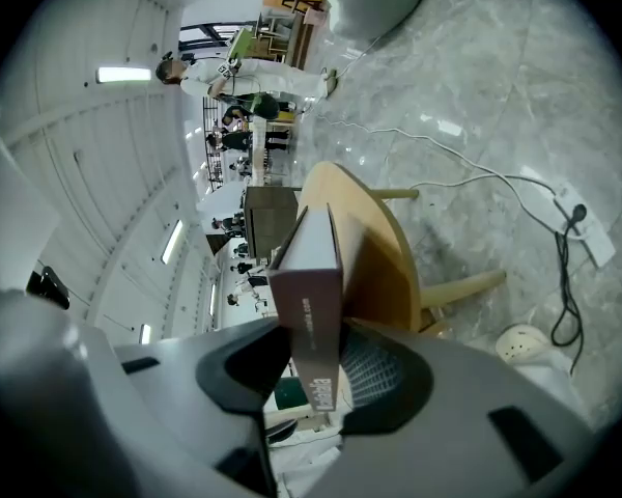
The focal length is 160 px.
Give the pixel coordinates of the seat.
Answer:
[371, 258]

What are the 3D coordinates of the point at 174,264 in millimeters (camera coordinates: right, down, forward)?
(-3083, 382, 2950)

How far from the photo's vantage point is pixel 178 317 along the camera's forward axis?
2.785m

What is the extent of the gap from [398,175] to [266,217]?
3.937 ft

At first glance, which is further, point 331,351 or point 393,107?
point 393,107

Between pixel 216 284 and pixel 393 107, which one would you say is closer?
pixel 393 107

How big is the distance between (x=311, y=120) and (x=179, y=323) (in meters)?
4.482

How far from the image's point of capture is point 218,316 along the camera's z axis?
13.999ft

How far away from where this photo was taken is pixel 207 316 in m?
4.005

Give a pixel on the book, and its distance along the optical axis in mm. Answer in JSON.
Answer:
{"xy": [316, 301], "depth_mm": 75}

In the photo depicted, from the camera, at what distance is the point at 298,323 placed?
82 millimetres

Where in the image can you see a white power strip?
(589, 232)

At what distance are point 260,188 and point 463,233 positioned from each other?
1693 mm

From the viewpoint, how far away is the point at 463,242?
363 mm

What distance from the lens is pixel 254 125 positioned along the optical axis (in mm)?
1742

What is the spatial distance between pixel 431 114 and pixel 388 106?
0.268m

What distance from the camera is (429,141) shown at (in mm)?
406

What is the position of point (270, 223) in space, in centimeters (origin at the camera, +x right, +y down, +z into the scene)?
(-40.8, -25.0, 152.7)

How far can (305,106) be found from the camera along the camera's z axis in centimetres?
163.3
